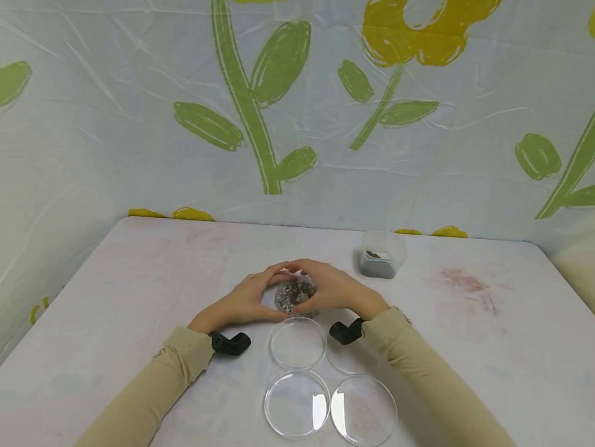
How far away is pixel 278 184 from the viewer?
23.78 inches

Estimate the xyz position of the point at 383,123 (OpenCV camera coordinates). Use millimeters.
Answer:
(147, -188, 485)

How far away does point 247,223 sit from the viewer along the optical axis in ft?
2.31

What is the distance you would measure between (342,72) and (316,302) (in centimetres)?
38.6

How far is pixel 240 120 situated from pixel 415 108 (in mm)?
297

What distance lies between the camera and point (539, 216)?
608 mm

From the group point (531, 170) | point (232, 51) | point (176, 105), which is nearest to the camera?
point (232, 51)

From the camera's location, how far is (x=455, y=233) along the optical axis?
2.258ft

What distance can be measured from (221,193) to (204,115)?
0.625 feet

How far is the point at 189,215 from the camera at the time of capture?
0.69 meters

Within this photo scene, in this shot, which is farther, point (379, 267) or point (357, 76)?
point (379, 267)

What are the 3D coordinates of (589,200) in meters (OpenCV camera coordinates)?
(0.610, -0.052, 0.557)

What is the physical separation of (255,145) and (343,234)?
0.30 metres

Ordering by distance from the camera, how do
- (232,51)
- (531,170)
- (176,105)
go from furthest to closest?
(531,170), (176,105), (232,51)

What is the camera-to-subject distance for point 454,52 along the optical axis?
0.40 metres

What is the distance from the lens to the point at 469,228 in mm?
669

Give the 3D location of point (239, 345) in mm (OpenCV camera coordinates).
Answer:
(-87, 201, 446)

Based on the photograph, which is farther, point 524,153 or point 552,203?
point 552,203

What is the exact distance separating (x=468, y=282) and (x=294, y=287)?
1.203 feet

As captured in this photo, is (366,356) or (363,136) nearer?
(366,356)

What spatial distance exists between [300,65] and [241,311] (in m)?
0.42

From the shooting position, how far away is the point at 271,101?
48.1cm

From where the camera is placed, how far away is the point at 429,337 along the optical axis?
505 mm
